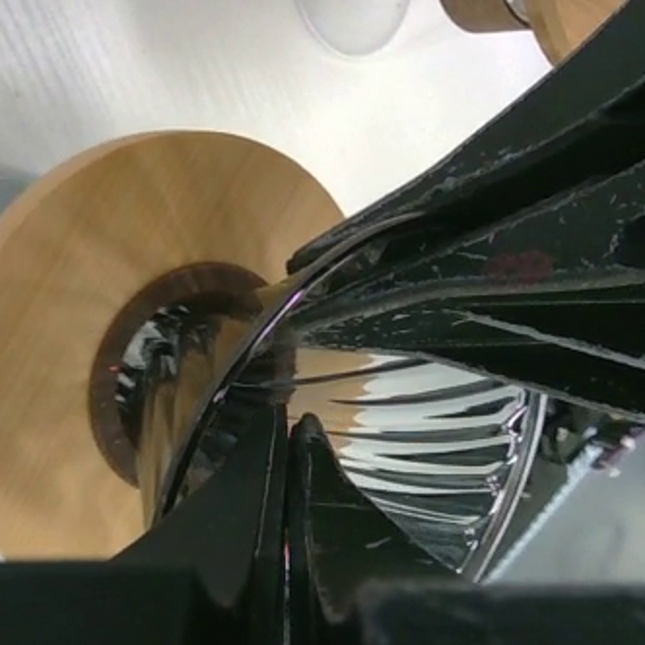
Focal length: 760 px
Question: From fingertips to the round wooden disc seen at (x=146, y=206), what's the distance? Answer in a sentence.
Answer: The gap is 5.9 cm.

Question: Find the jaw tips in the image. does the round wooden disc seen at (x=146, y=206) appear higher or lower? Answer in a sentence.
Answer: The round wooden disc seen at (x=146, y=206) is higher in the image.

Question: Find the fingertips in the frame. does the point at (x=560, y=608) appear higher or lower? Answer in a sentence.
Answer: In the frame, the point at (x=560, y=608) appears lower than the fingertips.

